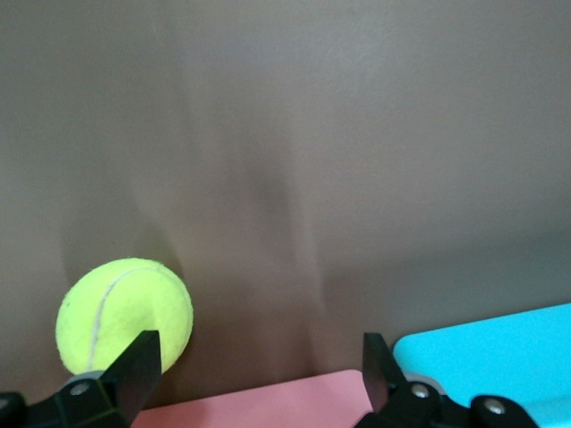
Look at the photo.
Query: Is the gripper's aim off the tennis ball by no more than 4 centimetres? Return a boolean.
Result: False
